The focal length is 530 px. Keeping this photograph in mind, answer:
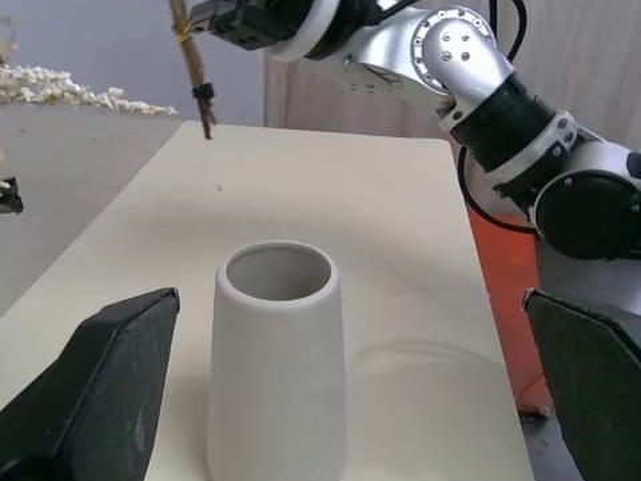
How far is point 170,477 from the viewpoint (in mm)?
288

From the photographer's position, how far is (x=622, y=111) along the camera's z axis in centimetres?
120.1

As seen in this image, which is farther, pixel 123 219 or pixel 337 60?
pixel 123 219

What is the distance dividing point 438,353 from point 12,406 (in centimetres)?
35.5

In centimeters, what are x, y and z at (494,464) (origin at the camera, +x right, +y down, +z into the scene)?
(10.4, 13.4, 30.9)

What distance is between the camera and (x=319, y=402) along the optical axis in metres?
0.257

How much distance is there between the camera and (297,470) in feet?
0.867

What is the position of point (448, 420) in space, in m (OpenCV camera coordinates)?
(0.082, 0.116, 0.335)

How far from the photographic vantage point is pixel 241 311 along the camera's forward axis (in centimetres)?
22.3

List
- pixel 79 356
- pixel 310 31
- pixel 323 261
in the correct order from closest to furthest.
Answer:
1. pixel 79 356
2. pixel 323 261
3. pixel 310 31

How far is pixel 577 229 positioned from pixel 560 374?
282mm

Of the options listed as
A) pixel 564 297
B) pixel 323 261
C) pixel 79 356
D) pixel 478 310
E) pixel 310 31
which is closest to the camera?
pixel 79 356

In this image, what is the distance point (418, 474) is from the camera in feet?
0.986

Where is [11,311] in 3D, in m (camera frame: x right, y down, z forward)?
(-0.239, 0.055, 0.393)

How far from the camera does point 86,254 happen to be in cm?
46.8

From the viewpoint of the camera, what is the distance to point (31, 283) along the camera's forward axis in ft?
1.402

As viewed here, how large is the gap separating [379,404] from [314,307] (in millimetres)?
147

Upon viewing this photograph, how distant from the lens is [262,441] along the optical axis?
0.818 feet

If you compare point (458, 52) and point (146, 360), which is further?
point (458, 52)

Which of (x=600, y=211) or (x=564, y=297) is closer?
(x=564, y=297)

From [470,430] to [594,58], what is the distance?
1094 mm

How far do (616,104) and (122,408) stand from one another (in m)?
1.355

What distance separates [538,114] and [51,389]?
346mm
